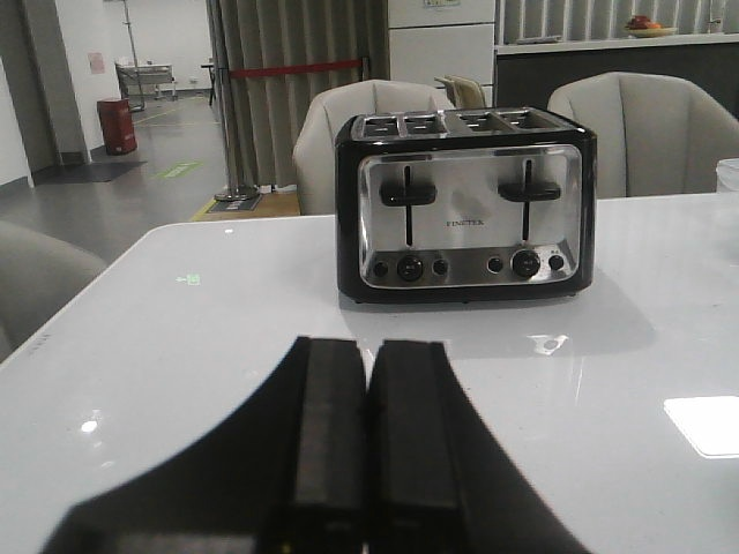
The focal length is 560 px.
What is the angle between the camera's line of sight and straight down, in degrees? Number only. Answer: 67
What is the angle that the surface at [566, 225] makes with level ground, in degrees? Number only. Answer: 86
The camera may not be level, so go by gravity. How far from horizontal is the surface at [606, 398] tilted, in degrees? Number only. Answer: 0
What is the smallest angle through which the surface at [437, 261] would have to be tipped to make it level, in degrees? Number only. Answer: 65
